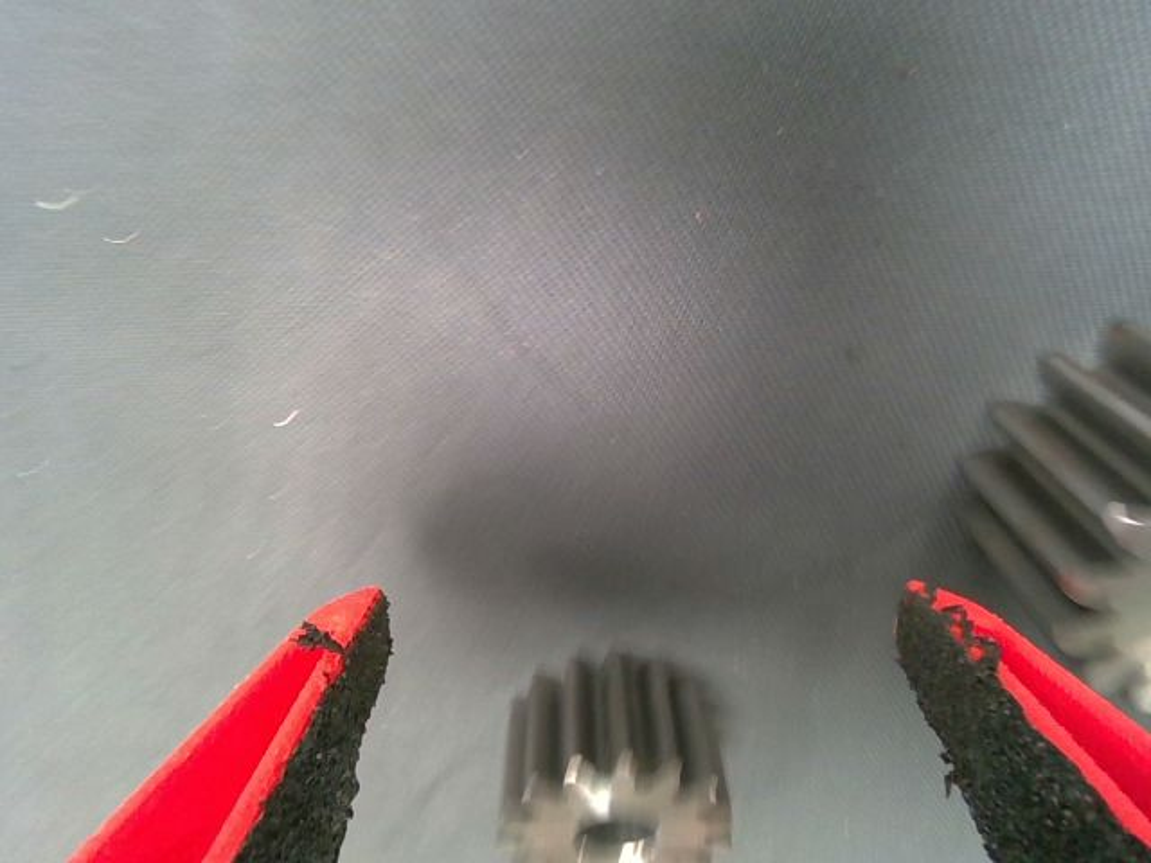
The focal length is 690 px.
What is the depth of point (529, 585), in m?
0.118
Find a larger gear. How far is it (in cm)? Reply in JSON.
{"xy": [1079, 522], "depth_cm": 9.3}
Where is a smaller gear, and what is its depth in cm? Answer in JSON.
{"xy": [614, 765], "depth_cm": 11.3}
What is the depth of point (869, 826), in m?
0.156
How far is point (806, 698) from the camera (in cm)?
13.7
